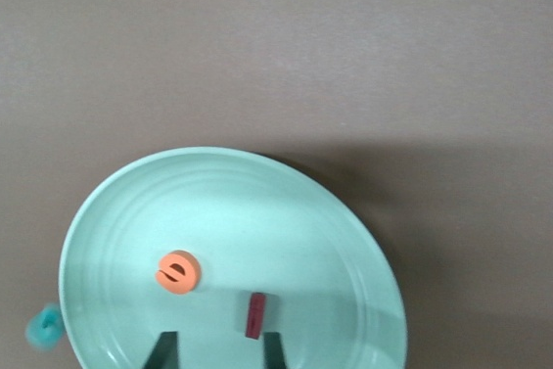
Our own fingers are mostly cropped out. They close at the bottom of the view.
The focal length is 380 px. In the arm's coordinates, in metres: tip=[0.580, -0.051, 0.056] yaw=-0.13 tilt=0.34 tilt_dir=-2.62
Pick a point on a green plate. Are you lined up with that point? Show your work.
Green plate: at (264, 230)
Going straight down, the gripper lands at: (251, 289)
Error right in the image ≈ 0.007 m
Error up in the image ≈ 0.036 m
Image right, in the arm's axes = (cos(yaw), sin(yaw)) = (cos(-0.13), sin(-0.13)) = (0.992, -0.130)
Image up, in the arm's axes = (-sin(yaw), cos(yaw)) = (0.130, 0.992)
Move = error right * image right + error up * image up = 0.007 * (0.992, -0.130) + 0.036 * (0.130, 0.992) = (0.012, 0.035) m
Goal = tip + move = (0.580, -0.051) + (0.012, 0.035) = (0.592, -0.016) m
Distance to move = sqrt(0.012^2 + 0.035^2) = 0.037 m
Lined up (within 0.02 m)? 0.037 >= 0.02, so no
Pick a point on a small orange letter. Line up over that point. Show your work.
Small orange letter: at (177, 274)
Going straight down, the gripper lands at: (251, 289)
Error right in the image ≈ -0.042 m
Error up in the image ≈ 0.008 m
Image right, in the arm's axes = (cos(yaw), sin(yaw)) = (cos(-0.13), sin(-0.13)) = (0.992, -0.130)
Image up, in the arm's axes = (-sin(yaw), cos(yaw)) = (0.130, 0.992)
Move = error right * image right + error up * image up = -0.042 * (0.992, -0.130) + 0.008 * (0.130, 0.992) = (-0.041, 0.013) m
Goal = tip + move = (0.580, -0.051) + (-0.041, 0.013) = (0.539, -0.038) m
Distance to move = sqrt((-0.041)^2 + 0.013^2) = 0.043 m
Already lined up (within 0.02 m)? 0.043 >= 0.02, so no
